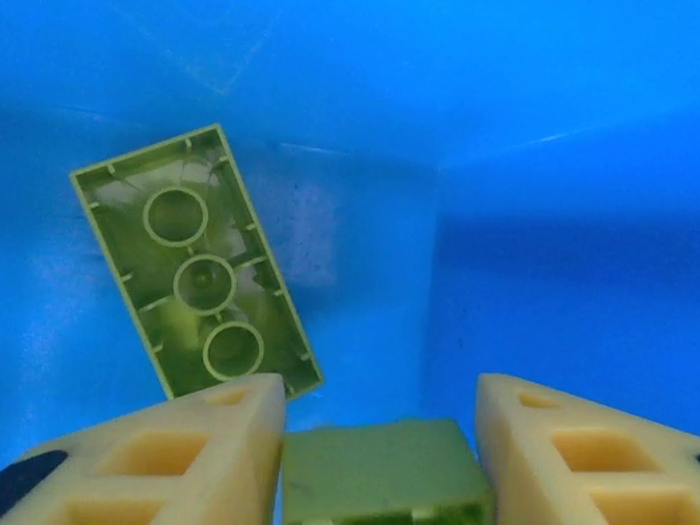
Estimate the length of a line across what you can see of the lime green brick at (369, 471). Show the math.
Physical span ≈ 2.9 cm
Endpoints: (282, 471), (484, 471)
Span in the image = 484 - 282 = 202 px
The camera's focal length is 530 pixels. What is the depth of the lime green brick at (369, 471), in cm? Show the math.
Distance = focal length * physical span / span in the image = 530 * 2.9 / 202 = 7.6 cm
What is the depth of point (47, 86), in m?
0.11
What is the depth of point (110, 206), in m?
0.11
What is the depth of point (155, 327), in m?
0.11
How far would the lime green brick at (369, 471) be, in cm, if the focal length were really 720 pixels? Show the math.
Distance = focal length * physical span / span in the image = 720 * 2.9 / 202 = 10.3 cm
